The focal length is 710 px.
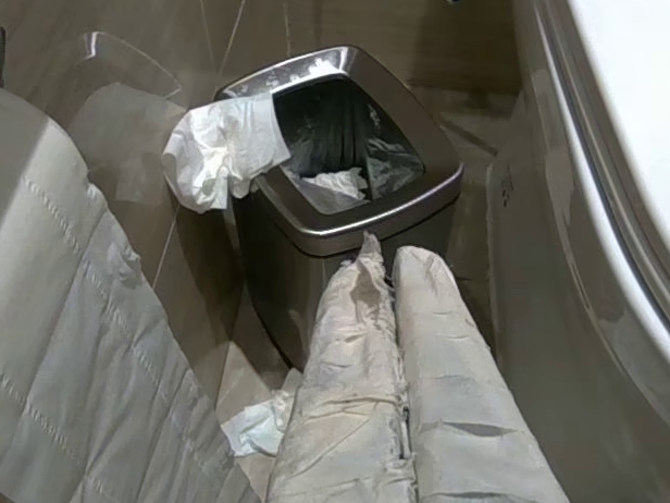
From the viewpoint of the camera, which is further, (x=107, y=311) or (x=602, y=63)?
(x=602, y=63)

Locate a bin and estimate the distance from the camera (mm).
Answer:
(342, 229), 567 mm

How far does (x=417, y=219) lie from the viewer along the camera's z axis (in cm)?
59.0

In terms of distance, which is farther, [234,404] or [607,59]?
[234,404]

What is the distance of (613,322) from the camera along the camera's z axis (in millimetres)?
409

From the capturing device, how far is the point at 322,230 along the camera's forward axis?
1.856 ft

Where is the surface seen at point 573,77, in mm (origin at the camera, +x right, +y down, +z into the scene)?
(159, -115, 479)

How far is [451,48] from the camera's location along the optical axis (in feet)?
3.432

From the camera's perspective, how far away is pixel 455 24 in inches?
39.90

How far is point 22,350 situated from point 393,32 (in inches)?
36.87

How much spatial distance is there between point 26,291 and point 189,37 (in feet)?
1.593

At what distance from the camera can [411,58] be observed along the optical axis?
1069 mm

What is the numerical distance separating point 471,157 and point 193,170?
56.3 cm

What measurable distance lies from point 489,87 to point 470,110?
0.043 metres

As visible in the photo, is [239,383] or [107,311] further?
[239,383]

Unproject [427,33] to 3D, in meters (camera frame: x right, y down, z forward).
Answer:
(0.132, -0.310, 1.032)

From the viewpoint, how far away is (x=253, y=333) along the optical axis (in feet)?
2.644

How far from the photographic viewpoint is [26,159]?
0.618ft
